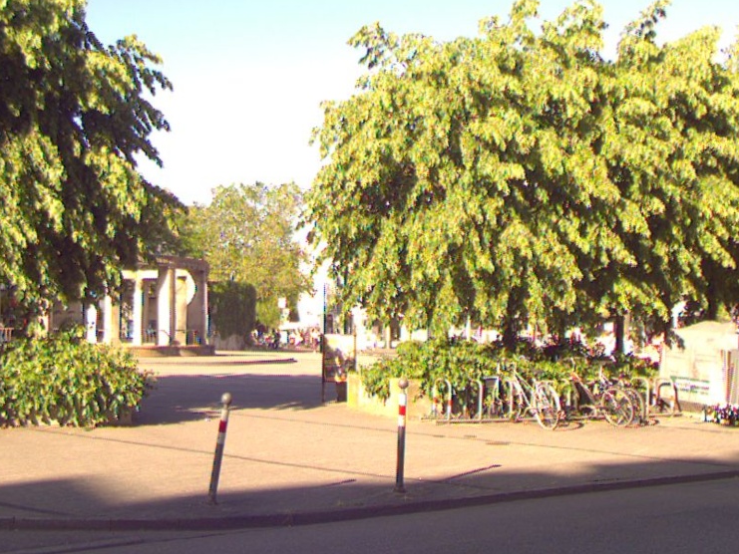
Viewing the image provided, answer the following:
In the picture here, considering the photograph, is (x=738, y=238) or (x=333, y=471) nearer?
(x=333, y=471)

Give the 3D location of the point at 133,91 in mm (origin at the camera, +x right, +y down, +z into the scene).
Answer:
(-3629, -2723, 14801)

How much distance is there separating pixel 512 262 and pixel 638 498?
23.5 ft

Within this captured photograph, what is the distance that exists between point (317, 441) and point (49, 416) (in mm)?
4191

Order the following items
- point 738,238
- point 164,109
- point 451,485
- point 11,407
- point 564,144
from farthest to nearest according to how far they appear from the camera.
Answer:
1. point 738,238
2. point 564,144
3. point 164,109
4. point 11,407
5. point 451,485

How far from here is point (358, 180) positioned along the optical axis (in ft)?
55.4

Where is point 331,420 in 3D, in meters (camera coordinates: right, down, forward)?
(-0.59, 2.05, 14.48)

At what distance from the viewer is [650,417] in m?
16.3

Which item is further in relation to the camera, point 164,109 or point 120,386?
point 164,109

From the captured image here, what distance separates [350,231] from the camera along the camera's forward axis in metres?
17.5

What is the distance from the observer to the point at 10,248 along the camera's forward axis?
13326 millimetres

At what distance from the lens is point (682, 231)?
18.7 m

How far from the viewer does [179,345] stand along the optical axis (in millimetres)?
34705

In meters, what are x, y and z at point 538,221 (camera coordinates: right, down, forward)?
(2.71, -0.85, 16.51)

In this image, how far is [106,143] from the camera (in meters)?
15.1

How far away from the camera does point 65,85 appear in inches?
552

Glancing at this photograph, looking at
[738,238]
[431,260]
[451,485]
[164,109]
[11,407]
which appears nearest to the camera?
[451,485]

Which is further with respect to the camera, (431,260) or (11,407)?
(431,260)

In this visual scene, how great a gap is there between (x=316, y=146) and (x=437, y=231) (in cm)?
314

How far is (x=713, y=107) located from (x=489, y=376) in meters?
6.81

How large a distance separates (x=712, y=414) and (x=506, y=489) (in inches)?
331

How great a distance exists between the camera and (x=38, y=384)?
13.4m

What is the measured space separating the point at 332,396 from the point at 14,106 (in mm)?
7844
